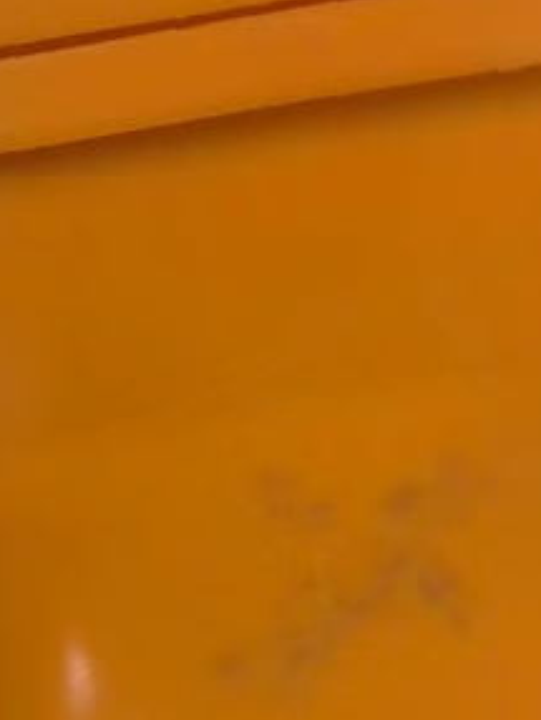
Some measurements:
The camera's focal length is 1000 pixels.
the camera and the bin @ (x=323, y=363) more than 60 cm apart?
no

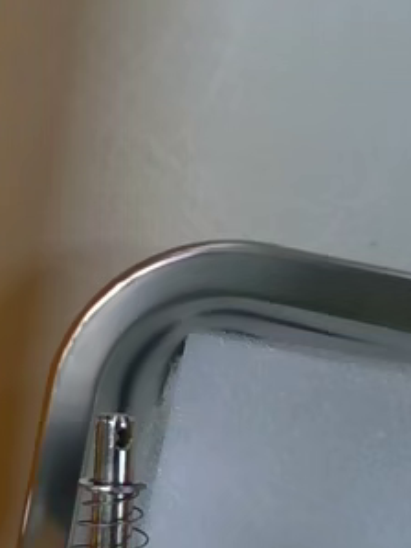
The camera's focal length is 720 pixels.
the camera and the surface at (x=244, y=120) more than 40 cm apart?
no

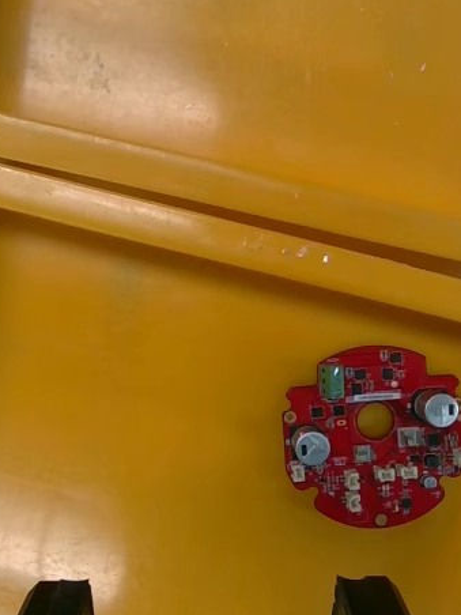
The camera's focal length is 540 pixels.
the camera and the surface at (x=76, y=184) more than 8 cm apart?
yes

